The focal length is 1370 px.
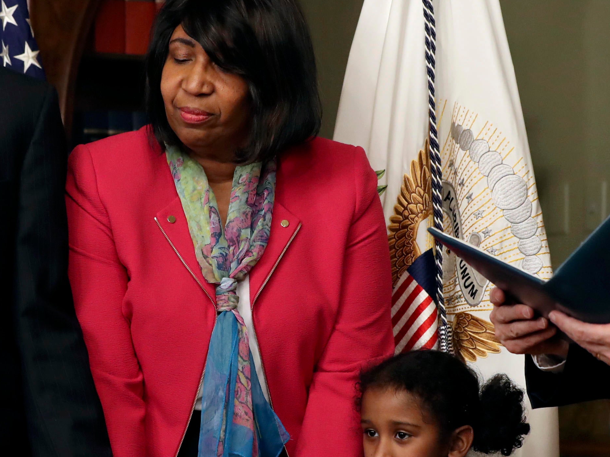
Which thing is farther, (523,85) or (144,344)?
(523,85)

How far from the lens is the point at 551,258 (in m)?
3.96

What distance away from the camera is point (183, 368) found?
7.59 ft

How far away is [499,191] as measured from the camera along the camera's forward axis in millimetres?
3172

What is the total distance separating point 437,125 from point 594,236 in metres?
1.66

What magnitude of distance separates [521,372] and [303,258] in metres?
0.89

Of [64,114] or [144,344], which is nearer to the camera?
[144,344]

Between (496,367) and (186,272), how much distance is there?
3.34ft

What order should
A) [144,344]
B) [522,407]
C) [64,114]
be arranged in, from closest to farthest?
[144,344]
[522,407]
[64,114]

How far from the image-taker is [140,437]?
230 cm

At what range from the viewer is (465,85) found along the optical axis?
10.8 feet

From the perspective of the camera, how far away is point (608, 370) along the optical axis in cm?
208

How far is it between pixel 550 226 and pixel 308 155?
1639 millimetres

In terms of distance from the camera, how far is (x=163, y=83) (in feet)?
7.80

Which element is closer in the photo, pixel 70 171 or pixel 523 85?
pixel 70 171

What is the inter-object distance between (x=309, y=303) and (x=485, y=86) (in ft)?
3.56

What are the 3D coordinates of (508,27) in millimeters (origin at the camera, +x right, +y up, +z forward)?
(613, 606, 4167)

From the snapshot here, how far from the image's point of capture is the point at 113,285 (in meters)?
2.34

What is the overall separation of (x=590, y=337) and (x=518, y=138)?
1.58 m

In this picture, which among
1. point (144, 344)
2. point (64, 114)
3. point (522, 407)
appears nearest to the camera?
point (144, 344)

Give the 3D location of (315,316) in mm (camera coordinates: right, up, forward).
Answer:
(18, -155, 2402)

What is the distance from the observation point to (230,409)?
2.28 metres

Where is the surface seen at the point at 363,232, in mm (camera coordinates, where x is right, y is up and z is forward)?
(105, -8, 2481)
